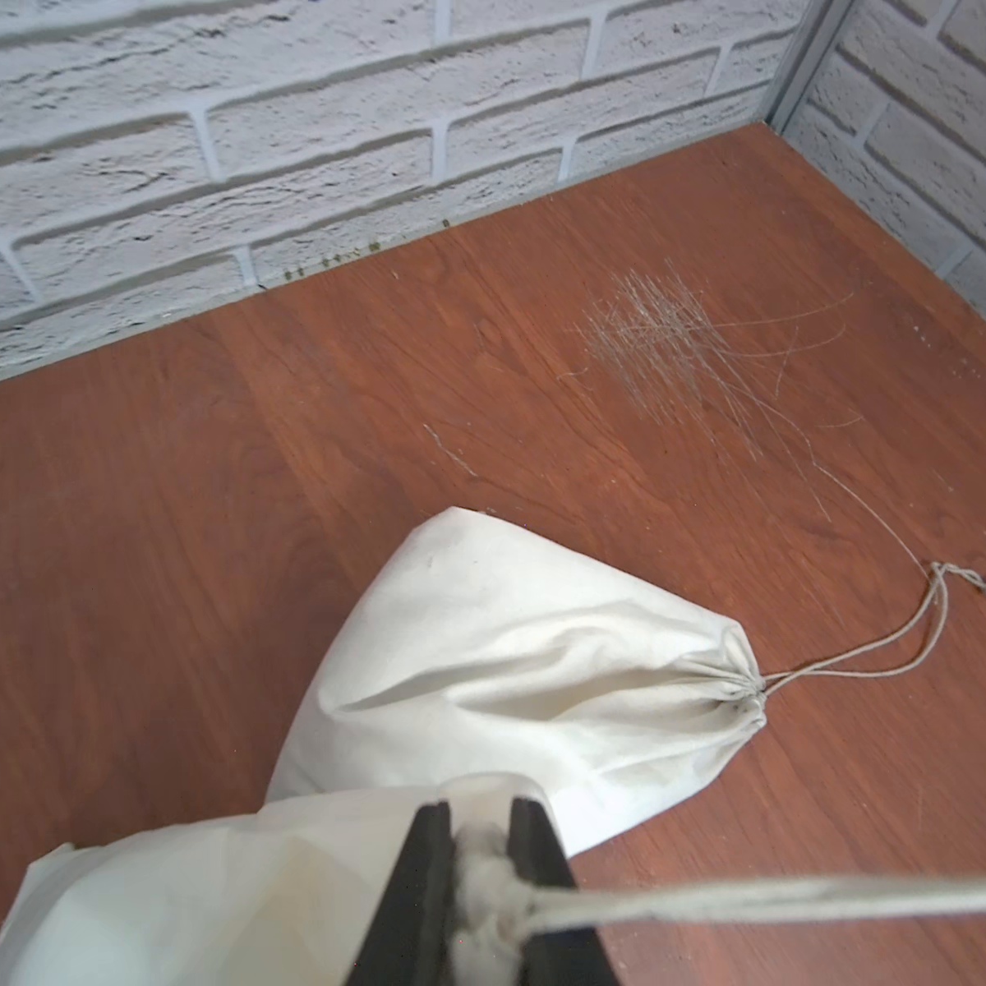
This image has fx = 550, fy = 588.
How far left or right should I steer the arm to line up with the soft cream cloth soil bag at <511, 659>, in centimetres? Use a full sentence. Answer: The left-right offset of the soft cream cloth soil bag at <511, 659> with respect to the end effector is 1.3 cm right.
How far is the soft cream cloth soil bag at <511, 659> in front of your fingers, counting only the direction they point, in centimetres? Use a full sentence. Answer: The axial distance from the jaws to the soft cream cloth soil bag at <511, 659> is 12.0 cm.
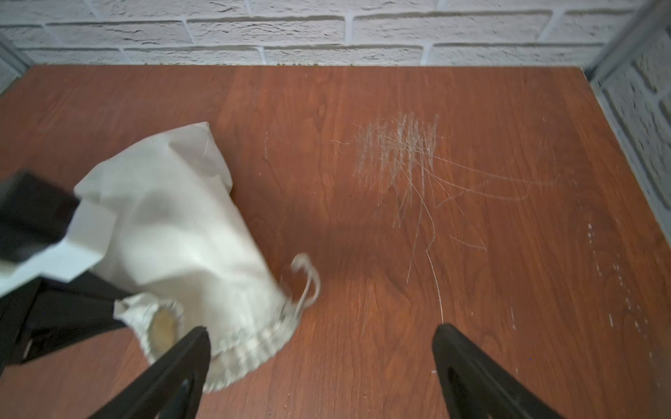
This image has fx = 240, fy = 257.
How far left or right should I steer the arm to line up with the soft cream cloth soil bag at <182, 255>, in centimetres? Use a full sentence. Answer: The left-right offset of the soft cream cloth soil bag with respect to the end effector is 13.9 cm left.
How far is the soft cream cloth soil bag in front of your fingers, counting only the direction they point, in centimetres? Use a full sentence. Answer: The axial distance from the jaws to the soft cream cloth soil bag is 12.2 cm.
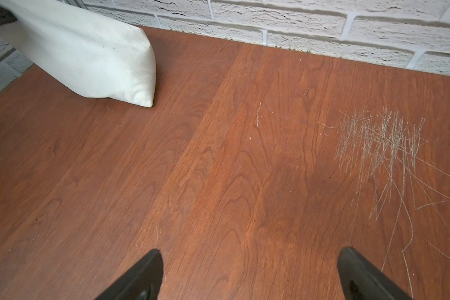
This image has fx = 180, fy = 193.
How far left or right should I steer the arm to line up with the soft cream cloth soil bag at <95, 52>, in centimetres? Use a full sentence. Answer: The left-right offset of the soft cream cloth soil bag with respect to the end effector is 28.5 cm left.
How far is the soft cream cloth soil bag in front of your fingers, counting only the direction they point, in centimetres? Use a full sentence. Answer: The axial distance from the jaws to the soft cream cloth soil bag is 30.6 cm.
